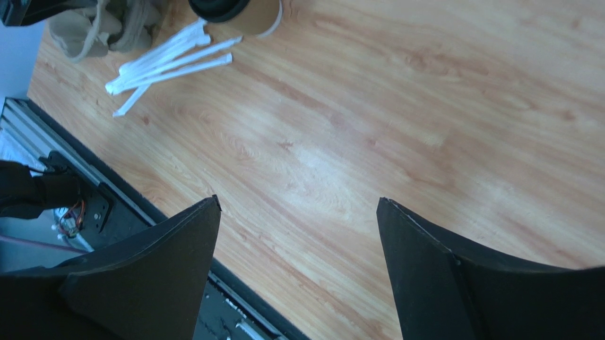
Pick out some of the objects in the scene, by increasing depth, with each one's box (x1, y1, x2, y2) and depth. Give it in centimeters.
white plastic stick: [113, 53, 233, 94], 43.1 cm
white plastic stick: [119, 19, 206, 75], 45.0 cm
white plastic stick: [125, 37, 242, 85], 46.4 cm
white plastic stick: [113, 84, 151, 117], 50.3 cm

